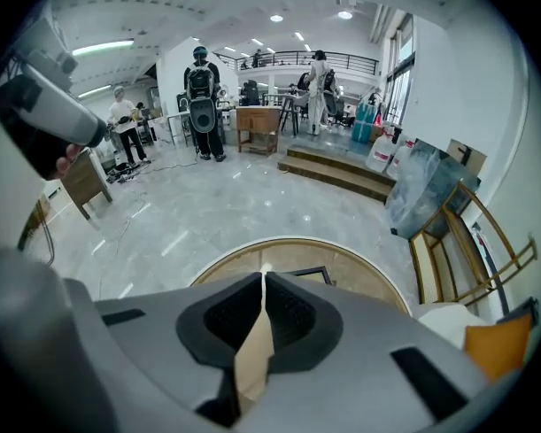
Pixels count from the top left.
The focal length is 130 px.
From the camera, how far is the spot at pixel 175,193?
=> About 1.27 m from the camera.
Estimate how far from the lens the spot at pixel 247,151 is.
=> Around 2.23 m.
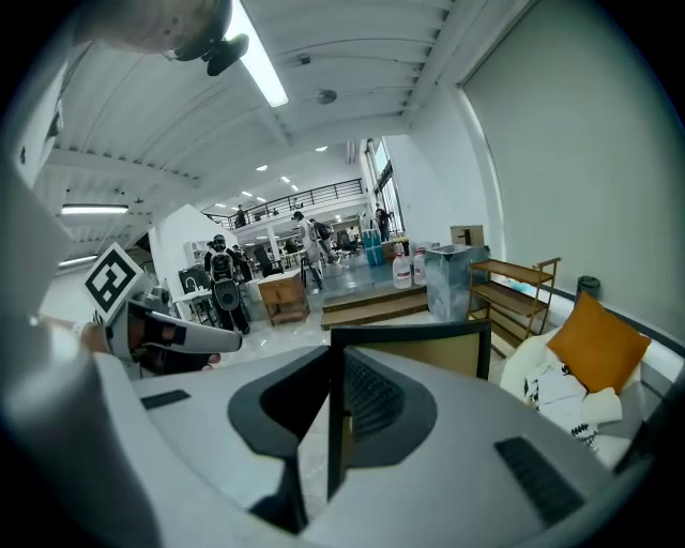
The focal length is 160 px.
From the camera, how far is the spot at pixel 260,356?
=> About 1.69 m from the camera.
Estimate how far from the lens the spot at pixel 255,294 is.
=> Around 2.84 m.
